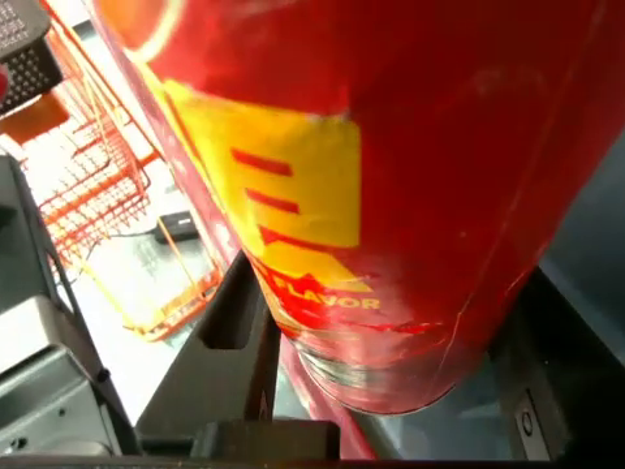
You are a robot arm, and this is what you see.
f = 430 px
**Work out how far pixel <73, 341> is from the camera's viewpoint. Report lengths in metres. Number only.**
0.352

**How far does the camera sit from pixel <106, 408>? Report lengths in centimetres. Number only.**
33.8

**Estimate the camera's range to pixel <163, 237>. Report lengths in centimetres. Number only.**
139.4

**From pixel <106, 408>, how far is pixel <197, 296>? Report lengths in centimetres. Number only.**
97.6

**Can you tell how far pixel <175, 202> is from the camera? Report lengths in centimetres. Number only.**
143.6

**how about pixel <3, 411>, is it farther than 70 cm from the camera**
No

